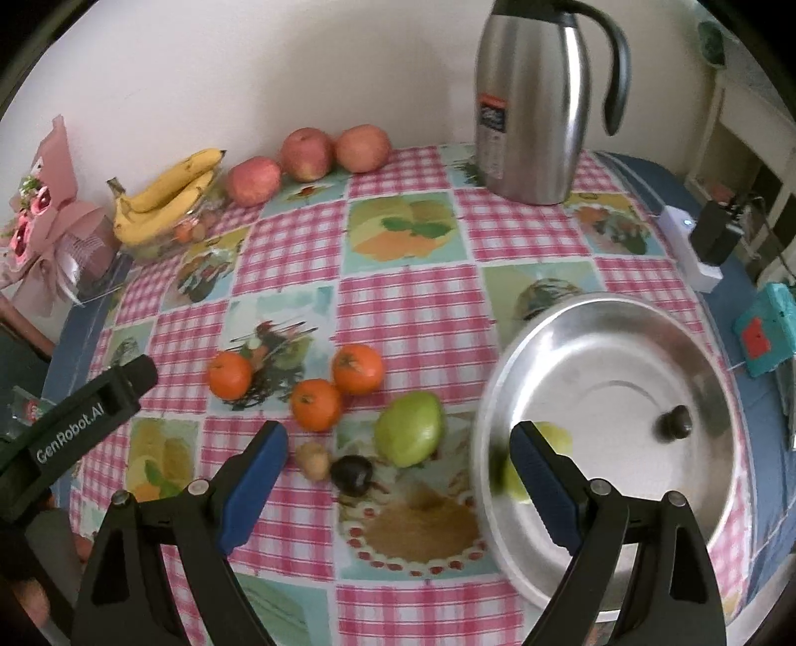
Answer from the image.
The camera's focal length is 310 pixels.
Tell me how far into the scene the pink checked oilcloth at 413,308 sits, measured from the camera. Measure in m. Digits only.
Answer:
0.247
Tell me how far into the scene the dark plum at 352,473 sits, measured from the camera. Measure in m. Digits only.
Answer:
0.174
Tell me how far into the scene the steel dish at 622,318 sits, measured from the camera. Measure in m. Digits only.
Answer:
0.194
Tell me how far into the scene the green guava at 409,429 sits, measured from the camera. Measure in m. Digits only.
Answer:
0.170
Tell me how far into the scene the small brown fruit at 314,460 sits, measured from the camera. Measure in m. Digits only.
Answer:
0.179
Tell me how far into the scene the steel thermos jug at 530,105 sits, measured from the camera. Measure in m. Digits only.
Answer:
0.200
